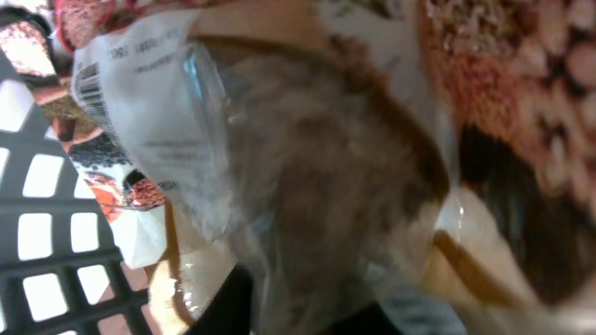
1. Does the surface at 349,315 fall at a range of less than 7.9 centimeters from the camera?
yep
